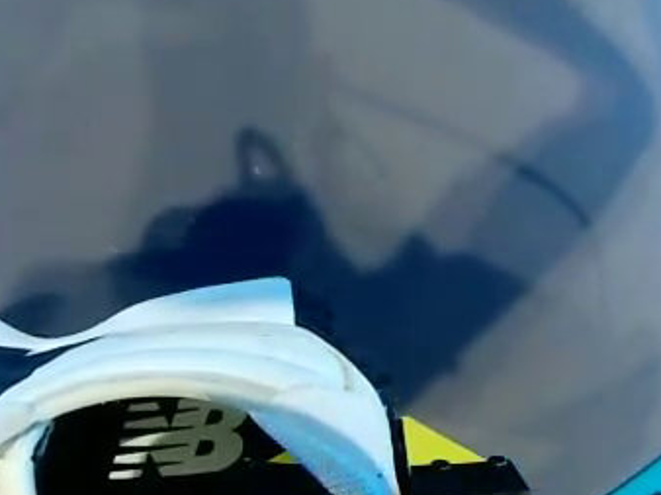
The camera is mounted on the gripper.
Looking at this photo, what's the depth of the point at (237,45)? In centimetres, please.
Estimated at 25.8 cm.
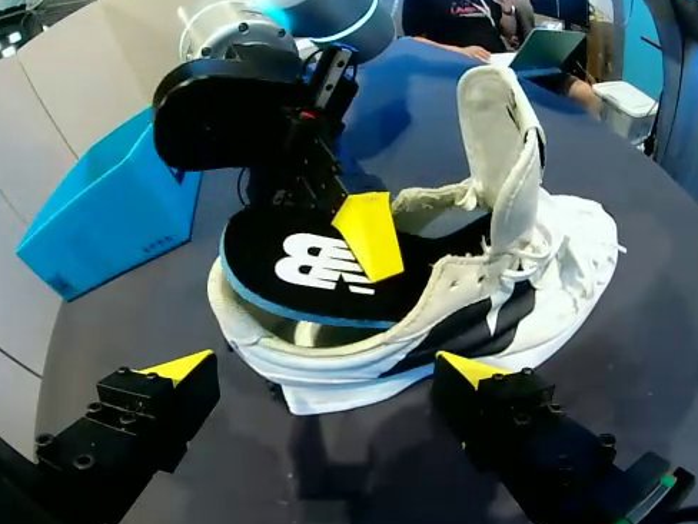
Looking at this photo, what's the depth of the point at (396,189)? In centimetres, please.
Estimated at 32.0 cm.
